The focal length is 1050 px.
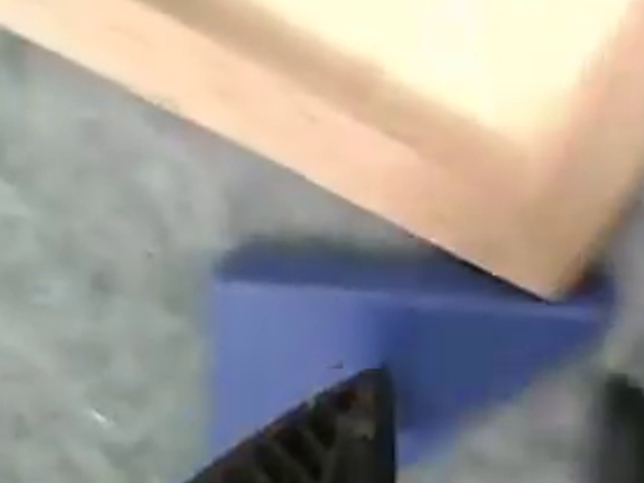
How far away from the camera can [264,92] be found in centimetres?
11.1

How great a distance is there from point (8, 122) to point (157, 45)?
2.5 centimetres

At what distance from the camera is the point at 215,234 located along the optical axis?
12.8cm

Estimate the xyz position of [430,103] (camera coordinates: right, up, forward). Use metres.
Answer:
(0.012, 0.015, 0.115)

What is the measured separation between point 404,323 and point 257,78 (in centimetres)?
3.3

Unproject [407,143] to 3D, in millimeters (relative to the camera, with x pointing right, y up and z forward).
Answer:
(9, 10, 112)

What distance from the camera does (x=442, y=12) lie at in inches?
4.37

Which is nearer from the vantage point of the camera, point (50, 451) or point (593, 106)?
point (593, 106)

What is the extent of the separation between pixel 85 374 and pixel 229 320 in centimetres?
2.5

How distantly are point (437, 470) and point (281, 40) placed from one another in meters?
0.061

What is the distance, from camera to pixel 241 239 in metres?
0.128

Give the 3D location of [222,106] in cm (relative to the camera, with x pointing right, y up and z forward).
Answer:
(-1.0, 1.4, 11.3)

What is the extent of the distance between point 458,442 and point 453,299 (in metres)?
0.024

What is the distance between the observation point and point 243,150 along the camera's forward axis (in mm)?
123

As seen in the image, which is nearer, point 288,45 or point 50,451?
point 288,45

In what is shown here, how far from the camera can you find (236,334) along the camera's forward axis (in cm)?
12.7

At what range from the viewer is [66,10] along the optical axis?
0.110 metres

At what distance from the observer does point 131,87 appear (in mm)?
113

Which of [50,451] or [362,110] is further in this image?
[50,451]

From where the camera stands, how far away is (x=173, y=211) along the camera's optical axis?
5.03 inches
